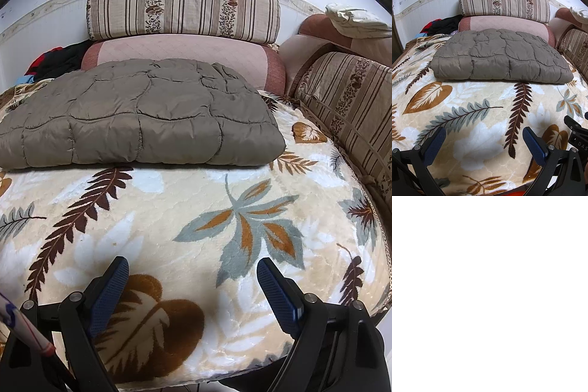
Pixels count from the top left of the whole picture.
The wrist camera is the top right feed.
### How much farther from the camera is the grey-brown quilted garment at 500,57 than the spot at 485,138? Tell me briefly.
Roughly 4.9cm.

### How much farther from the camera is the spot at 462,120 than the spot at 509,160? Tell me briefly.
Roughly 4.5cm.

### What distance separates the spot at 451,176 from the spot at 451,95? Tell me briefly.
roughly 20.3cm

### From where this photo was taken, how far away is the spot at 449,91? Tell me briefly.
25.1cm, roughly.

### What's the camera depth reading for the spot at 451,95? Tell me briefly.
Estimated at 23.9cm.

